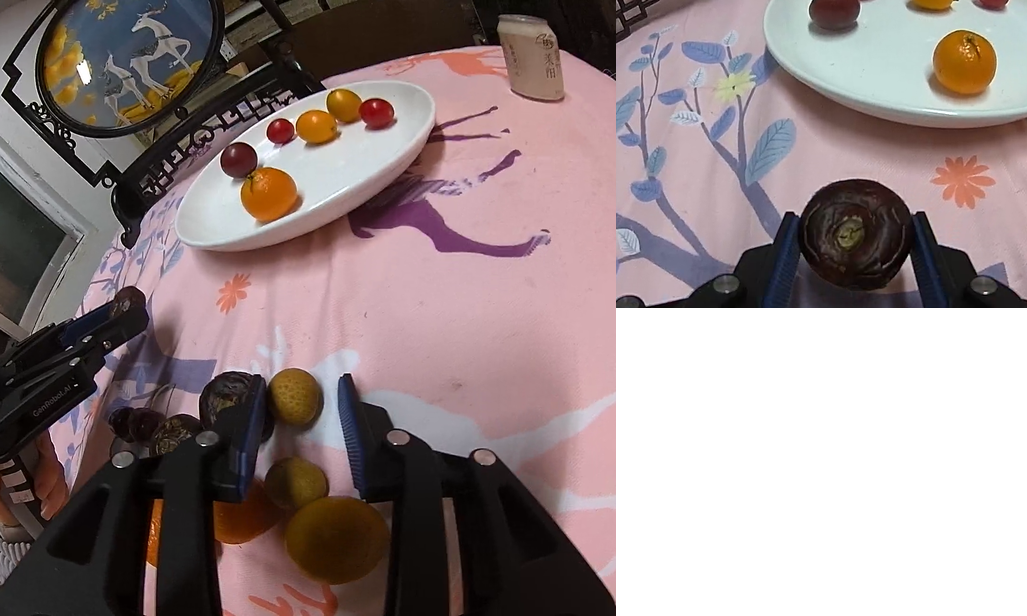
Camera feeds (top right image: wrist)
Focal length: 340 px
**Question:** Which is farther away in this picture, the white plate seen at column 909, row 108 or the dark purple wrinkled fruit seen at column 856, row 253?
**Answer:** white plate

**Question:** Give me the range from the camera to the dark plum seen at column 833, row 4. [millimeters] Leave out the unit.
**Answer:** 243

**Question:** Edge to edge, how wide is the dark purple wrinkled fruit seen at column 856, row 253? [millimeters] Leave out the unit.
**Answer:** 39

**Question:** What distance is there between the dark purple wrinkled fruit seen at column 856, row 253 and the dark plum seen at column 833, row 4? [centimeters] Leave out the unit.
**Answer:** 19.3

